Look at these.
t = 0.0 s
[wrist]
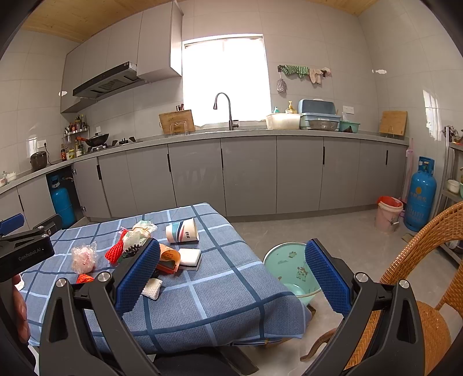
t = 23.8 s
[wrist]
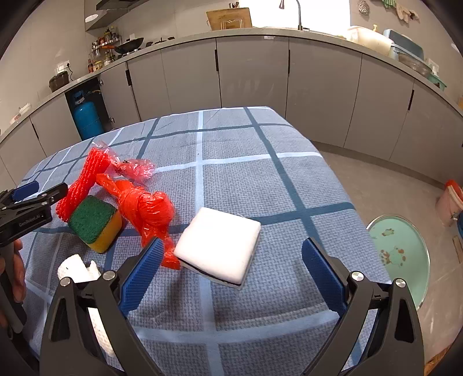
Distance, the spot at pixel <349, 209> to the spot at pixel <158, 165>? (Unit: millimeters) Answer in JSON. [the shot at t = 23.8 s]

{"result_mm": 263}

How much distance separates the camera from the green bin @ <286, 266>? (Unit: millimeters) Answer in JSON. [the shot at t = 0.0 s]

{"result_mm": 614}

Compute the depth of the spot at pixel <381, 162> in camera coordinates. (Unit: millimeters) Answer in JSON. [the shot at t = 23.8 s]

{"result_mm": 947}

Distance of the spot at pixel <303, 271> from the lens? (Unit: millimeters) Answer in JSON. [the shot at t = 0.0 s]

{"result_mm": 599}

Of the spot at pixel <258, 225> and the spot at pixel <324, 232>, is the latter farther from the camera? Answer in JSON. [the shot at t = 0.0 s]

{"result": false}

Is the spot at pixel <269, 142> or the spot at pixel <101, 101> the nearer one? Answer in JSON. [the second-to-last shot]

{"result": "spot at pixel <269, 142>"}

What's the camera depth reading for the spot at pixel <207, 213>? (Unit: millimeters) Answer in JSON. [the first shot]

{"result_mm": 669}

